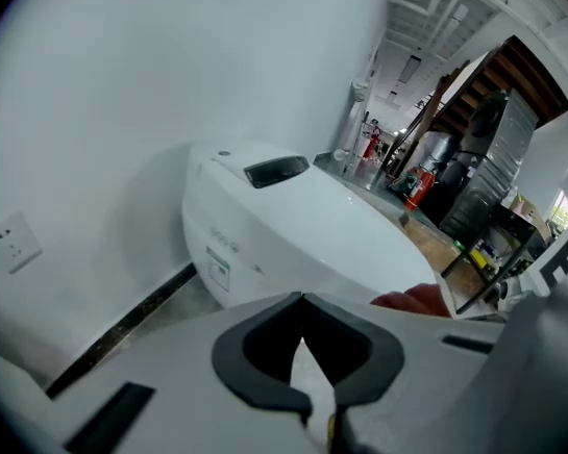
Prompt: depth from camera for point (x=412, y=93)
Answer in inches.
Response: It's 93.1 in away.

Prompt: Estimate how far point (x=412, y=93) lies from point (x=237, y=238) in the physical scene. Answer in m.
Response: They're about 5.077 m apart.

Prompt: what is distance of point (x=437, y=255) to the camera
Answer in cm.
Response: Close to 102.5 cm.

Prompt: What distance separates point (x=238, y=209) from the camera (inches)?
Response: Approximately 8.4 in.

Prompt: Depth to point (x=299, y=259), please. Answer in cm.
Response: Estimated at 20.3 cm.

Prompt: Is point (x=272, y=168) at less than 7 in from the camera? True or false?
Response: false

